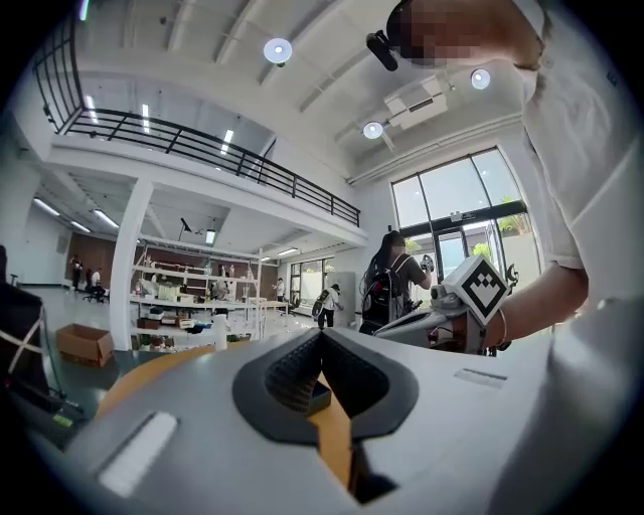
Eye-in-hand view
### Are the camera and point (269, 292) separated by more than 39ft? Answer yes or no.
No.

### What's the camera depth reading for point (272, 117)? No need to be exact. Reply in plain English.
The depth is 10ft.

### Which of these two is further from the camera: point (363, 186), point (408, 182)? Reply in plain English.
Point (363, 186) lies farther out.

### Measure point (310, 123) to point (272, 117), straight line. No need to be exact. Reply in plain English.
It's about 4ft.

